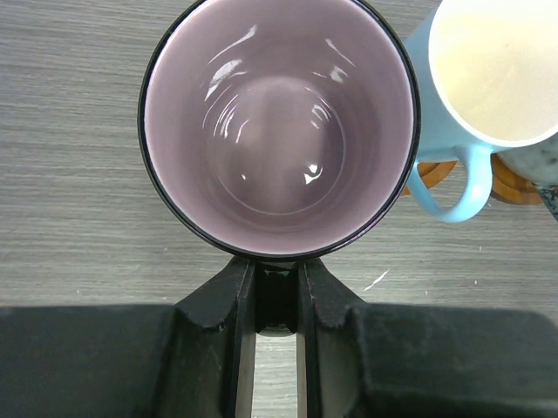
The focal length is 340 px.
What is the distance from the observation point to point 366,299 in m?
0.26

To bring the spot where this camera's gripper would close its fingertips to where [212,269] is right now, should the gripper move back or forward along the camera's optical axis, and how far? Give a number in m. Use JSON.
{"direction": "forward", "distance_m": 0.095}

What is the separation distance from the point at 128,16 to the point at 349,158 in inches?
8.16

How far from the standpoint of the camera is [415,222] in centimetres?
26.5

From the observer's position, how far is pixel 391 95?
11.2 centimetres

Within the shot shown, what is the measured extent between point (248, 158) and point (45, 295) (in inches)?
7.35

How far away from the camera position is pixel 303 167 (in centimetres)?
14.5

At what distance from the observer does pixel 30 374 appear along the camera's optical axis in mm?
30

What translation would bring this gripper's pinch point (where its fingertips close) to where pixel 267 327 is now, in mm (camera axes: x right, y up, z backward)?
(-2, -24, 29)

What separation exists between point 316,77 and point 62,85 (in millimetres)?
197

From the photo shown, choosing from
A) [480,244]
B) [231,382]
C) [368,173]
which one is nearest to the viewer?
[231,382]

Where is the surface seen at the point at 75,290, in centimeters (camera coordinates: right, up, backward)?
(-14.0, -5.5, -23.2)

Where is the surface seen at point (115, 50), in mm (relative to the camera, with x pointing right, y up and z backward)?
(-116, 114, -240)

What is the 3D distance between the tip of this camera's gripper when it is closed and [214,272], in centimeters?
10.8

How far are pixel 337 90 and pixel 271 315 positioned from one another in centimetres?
8.9

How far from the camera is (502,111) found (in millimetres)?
185

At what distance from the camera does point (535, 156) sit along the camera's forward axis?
21.7 centimetres

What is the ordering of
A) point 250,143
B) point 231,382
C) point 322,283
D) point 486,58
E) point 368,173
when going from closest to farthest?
point 231,382, point 322,283, point 368,173, point 250,143, point 486,58

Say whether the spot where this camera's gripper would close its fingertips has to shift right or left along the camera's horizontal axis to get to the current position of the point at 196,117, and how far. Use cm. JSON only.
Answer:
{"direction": "left", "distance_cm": 3.0}

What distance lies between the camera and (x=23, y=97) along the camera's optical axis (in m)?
0.23

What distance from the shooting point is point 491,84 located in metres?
0.19

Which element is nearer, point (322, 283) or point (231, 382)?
point (231, 382)

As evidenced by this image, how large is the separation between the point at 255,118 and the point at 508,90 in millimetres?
145

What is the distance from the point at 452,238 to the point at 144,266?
234 millimetres

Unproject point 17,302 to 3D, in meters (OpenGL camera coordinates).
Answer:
(-0.176, -0.062, -0.227)

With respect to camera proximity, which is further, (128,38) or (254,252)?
(128,38)

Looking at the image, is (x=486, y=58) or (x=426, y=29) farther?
(x=486, y=58)
